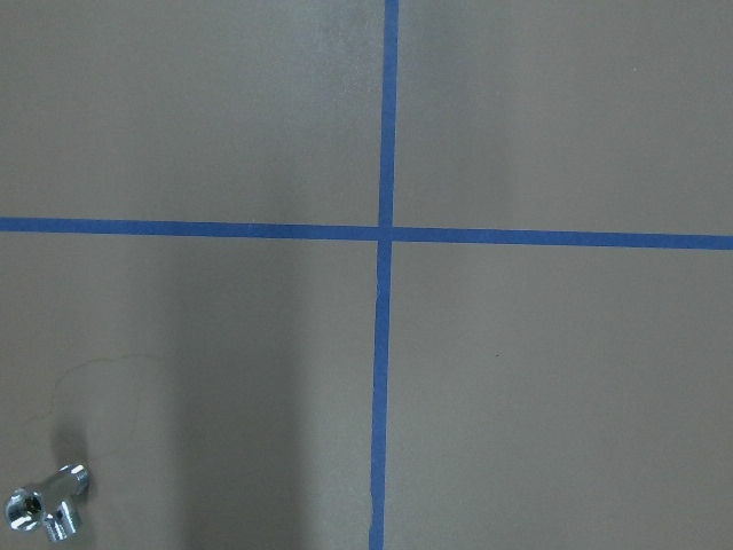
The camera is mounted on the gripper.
Using depth, how far is the surface at 214,128 from the surface at 40,197?
[A] 6.3 centimeters [B] 1.4 centimeters [C] 3.0 centimeters [D] 13.3 centimeters
D
For this image, determine the depth of the surface at 40,197.
[A] 60.3 centimeters [B] 97.1 centimeters [C] 37.4 centimeters
C
Range to the surface at 20,354?
[A] 37.1 centimeters [B] 18.0 centimeters [C] 76.5 centimeters
A
Distance, the surface at 154,55 to the surface at 708,28?
[A] 21.2 centimeters [B] 40.0 centimeters
B
camera to the surface at 486,468 distance pls
[A] 37.1 centimeters [B] 78.7 centimeters
A
Between the surface at 20,354 and the surface at 486,468, what's the distance?
[A] 33.8 centimeters [B] 58.8 centimeters
A
